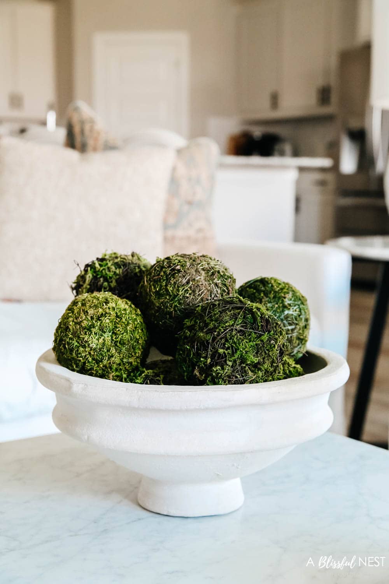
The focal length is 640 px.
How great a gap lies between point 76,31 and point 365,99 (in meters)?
3.06

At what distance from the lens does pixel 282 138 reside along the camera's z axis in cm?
654

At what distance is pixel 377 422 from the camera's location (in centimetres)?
239

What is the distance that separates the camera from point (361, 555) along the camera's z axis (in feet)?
1.85

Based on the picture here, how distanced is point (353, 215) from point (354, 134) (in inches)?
27.7

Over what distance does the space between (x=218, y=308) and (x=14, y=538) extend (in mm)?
282

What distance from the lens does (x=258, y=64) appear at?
6.49 m

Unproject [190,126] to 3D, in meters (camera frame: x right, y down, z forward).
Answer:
(-0.05, -1.73, 6.71)

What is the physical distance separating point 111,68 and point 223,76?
45.8 inches

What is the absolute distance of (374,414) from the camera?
2.48 meters

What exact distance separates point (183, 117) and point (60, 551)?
6451mm

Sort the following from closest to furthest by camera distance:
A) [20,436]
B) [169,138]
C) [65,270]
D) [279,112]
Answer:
1. [20,436]
2. [65,270]
3. [169,138]
4. [279,112]

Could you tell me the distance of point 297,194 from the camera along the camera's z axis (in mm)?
6098

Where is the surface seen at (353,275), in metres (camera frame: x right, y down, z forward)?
(1.41, -0.15, 5.69)

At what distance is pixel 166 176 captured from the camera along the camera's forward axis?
6.11 ft

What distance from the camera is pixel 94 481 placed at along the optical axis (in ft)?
2.36

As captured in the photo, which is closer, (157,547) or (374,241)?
(157,547)

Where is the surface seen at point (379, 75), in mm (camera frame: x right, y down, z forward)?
(479, -559, 1665)

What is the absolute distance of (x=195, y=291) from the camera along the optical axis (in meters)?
0.61

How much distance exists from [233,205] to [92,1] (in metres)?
4.76

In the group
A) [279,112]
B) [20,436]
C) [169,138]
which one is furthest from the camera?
[279,112]

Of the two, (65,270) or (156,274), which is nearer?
(156,274)

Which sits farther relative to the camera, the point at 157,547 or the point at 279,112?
the point at 279,112
